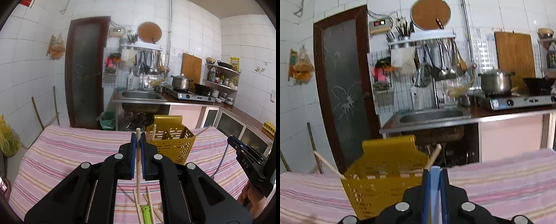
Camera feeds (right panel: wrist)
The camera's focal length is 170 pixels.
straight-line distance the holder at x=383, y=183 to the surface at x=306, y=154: 179 cm
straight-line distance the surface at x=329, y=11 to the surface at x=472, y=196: 203 cm
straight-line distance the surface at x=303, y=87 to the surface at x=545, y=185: 212 cm
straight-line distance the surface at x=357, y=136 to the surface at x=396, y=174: 151 cm
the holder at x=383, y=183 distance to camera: 25 cm
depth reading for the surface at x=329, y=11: 145 cm
